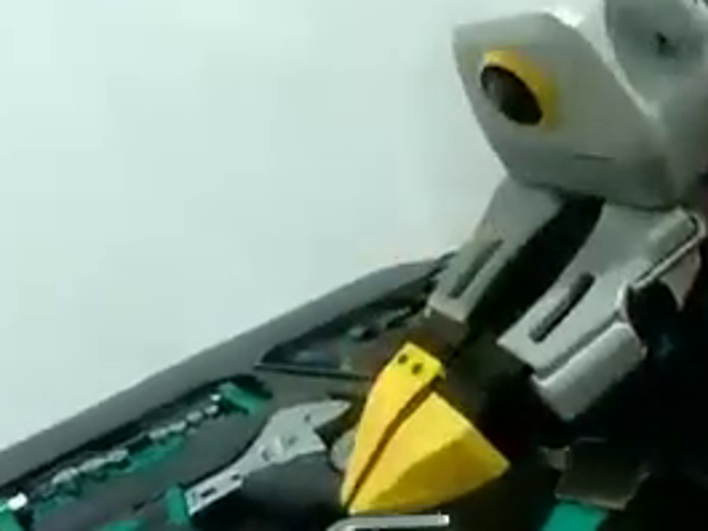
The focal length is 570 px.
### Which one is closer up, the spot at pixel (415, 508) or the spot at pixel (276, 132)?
The spot at pixel (415, 508).

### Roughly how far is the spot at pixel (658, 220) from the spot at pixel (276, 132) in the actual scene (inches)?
About 25.2 inches.

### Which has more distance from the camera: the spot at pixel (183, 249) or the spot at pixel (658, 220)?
The spot at pixel (183, 249).

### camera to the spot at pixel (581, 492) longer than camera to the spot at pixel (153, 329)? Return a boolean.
False

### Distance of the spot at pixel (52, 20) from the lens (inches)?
About 20.9 inches.

